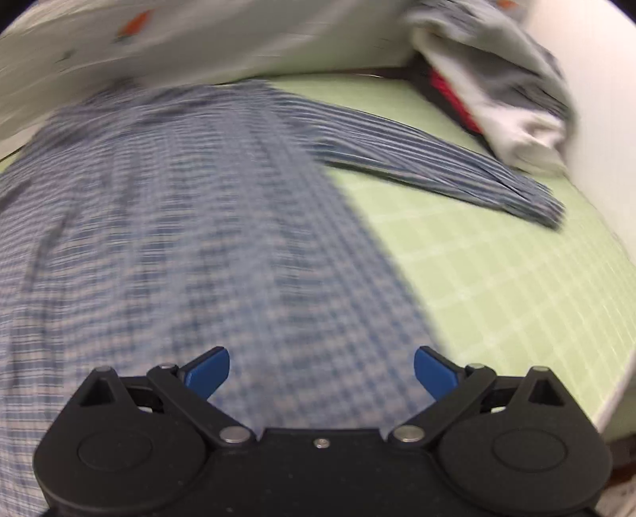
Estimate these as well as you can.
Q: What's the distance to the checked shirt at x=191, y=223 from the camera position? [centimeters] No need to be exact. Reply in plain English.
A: Depth: 22 cm.
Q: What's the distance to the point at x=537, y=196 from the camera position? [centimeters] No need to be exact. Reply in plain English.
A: Depth: 32 cm.
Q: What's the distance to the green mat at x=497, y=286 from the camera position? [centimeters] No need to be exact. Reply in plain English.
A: Depth: 24 cm.
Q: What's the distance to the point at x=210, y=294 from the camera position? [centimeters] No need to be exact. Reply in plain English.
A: Depth: 19 cm.
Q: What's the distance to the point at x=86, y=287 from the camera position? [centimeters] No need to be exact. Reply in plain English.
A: Depth: 17 cm.
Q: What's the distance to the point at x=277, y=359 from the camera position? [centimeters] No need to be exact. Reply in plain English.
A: Depth: 17 cm.
